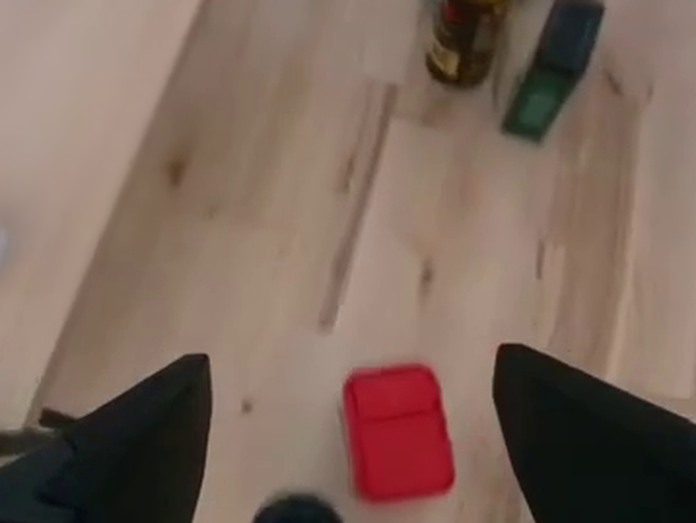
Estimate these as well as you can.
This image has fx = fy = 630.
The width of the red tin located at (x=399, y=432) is five centimetres.
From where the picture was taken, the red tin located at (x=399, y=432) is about thirty centimetres away.
